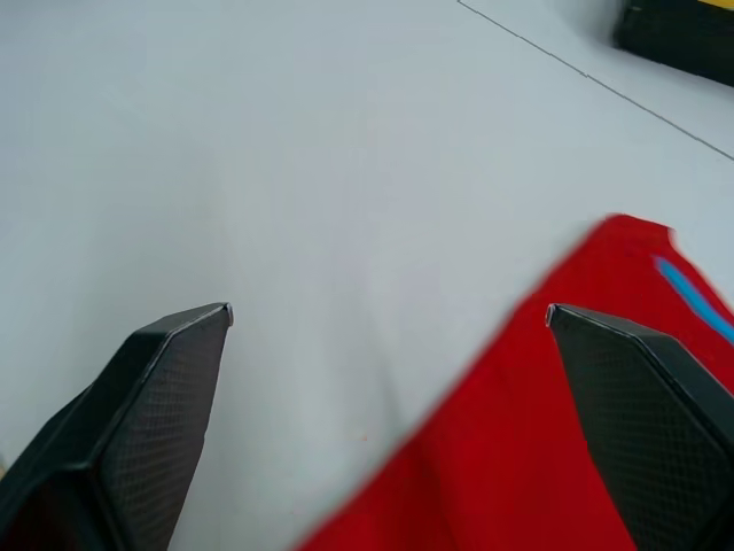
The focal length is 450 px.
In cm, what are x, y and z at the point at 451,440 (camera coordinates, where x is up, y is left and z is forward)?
(-5.8, -2.8, 15.3)

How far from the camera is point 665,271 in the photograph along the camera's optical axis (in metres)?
0.21

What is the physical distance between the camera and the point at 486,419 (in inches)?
6.22

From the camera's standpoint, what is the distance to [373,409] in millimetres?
158

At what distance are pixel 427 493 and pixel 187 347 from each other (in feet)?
0.33

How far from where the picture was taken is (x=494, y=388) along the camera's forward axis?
16.5 centimetres

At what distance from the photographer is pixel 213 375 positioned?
0.09 metres

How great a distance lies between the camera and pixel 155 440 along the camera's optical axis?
0.07 m

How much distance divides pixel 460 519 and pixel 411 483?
0.02 meters

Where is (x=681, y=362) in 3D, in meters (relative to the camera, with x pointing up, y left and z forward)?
(-0.013, -0.046, 0.066)

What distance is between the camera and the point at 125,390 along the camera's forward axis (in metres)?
0.06

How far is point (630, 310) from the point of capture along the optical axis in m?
0.20

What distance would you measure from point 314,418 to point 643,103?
0.963ft

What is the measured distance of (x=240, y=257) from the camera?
0.19 m

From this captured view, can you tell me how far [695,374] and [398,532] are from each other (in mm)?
104

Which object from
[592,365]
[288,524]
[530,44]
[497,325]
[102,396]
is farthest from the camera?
[530,44]

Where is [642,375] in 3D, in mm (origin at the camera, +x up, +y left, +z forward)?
(-16, -42, 69)

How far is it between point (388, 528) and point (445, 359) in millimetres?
61

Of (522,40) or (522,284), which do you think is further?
(522,40)

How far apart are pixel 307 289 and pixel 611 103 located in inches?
9.56

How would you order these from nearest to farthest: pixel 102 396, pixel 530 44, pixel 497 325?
pixel 102 396 < pixel 497 325 < pixel 530 44

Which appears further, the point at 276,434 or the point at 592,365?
the point at 276,434

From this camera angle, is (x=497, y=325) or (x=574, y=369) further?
(x=497, y=325)
